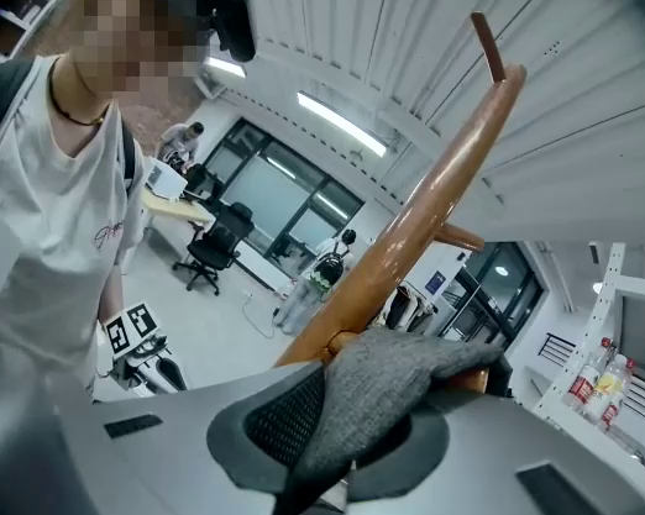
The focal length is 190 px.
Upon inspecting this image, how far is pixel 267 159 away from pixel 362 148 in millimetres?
2168

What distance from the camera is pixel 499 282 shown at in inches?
140.42

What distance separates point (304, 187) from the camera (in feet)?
12.234

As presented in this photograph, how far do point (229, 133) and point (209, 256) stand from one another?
3469mm

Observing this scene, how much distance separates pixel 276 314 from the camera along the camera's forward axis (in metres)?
2.724

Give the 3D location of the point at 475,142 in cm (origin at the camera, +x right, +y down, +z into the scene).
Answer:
(13.0, -10.3, 12.0)

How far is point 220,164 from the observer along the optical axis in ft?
12.614

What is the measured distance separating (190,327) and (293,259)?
7.806 ft

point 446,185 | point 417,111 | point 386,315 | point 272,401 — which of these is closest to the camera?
point 272,401

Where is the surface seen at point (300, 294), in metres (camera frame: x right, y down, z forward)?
(-0.313, 0.532, 2.629)

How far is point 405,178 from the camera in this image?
253.4 cm

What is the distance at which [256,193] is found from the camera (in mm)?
3809

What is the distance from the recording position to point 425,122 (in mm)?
1438

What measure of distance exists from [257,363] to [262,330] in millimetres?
601

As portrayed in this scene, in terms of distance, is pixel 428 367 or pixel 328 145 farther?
pixel 328 145

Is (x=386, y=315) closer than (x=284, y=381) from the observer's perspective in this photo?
No

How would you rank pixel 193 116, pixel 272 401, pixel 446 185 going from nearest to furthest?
pixel 272 401 < pixel 446 185 < pixel 193 116

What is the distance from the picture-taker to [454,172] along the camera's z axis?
0.404ft

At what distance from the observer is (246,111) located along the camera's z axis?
3.546 metres

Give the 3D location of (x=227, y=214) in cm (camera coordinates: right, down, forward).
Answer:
(-125.7, -58.5, 232.7)

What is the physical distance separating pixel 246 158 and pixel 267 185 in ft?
2.866

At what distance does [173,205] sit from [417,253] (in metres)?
2.291

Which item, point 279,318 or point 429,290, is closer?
point 279,318
